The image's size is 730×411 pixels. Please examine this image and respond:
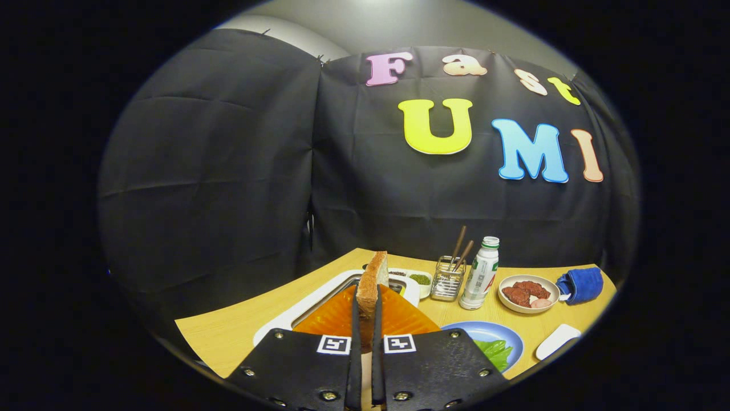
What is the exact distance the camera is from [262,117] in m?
0.552

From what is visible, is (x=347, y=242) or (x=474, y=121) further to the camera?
(x=347, y=242)

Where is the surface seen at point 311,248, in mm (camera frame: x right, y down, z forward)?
(-302, 239, 895)

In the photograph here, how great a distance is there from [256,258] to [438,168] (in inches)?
32.38

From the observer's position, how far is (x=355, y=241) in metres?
0.794

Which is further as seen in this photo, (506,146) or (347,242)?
(347,242)

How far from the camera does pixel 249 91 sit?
458 millimetres

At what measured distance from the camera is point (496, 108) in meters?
0.521

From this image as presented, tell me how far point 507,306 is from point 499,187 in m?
0.487

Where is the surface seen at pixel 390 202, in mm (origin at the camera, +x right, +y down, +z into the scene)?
(81, -26, 717)

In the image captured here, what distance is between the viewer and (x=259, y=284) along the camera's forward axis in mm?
612

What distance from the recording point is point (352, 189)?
2.531ft

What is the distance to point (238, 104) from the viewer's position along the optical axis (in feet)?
1.457

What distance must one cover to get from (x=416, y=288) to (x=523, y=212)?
0.628 m

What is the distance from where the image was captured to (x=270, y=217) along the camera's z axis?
2.181 feet

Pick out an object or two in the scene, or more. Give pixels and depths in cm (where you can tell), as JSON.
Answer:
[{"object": "white tray", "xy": [319, 299], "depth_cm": 18.5}, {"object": "bread slice", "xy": [373, 282]}]

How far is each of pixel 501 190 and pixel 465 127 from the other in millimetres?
319
